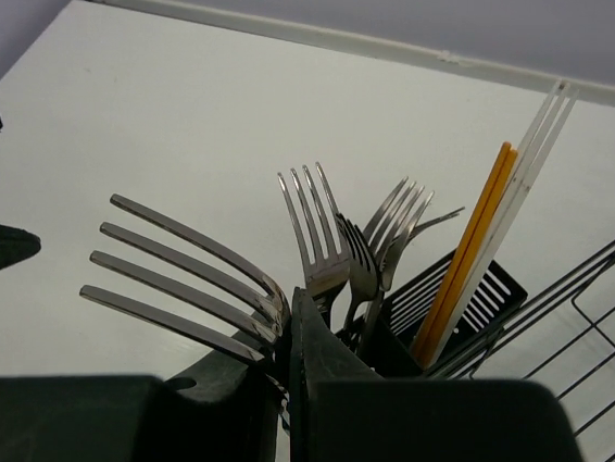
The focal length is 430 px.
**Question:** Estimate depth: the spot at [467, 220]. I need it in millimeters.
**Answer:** Somewhere near 449 millimetres.

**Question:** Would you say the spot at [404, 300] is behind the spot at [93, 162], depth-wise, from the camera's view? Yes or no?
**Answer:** No.

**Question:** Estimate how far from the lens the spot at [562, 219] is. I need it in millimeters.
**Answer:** I'd estimate 438 millimetres.

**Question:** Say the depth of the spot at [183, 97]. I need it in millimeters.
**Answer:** Depth: 577 millimetres.

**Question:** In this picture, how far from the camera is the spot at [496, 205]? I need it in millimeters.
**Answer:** Roughly 240 millimetres.

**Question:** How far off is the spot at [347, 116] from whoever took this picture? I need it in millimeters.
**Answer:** The camera is 530 millimetres from the spot at [347, 116].

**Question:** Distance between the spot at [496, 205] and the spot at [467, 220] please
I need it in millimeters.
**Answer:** I'd say 218 millimetres.

